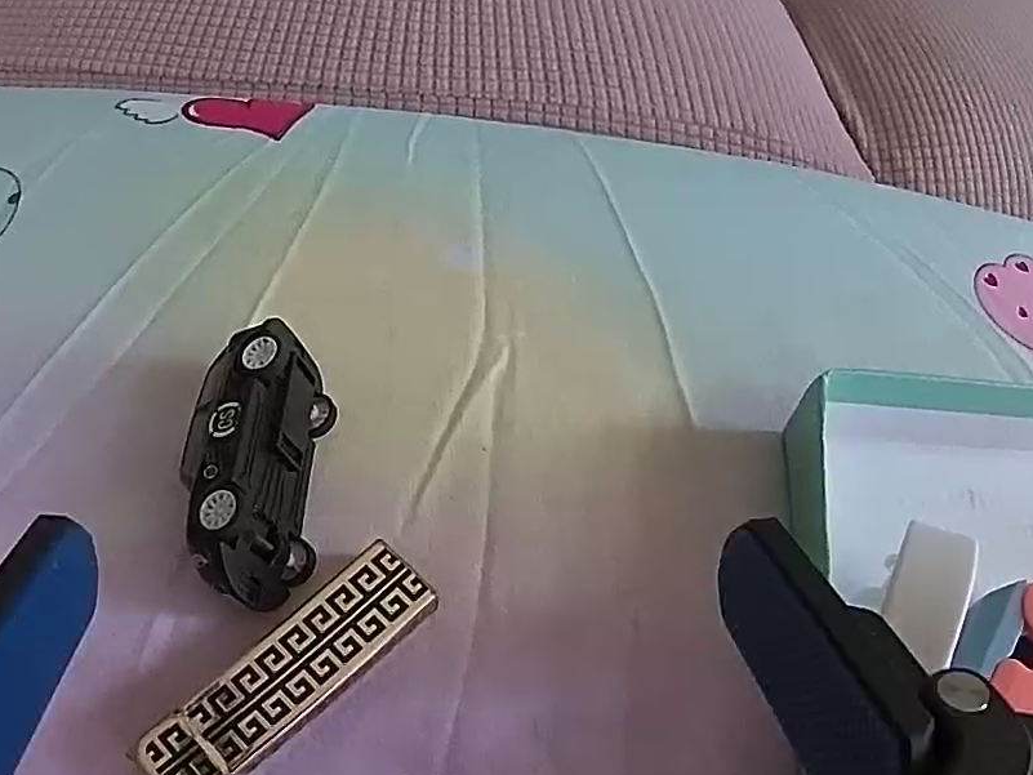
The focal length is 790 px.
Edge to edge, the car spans 3.3 centimetres.
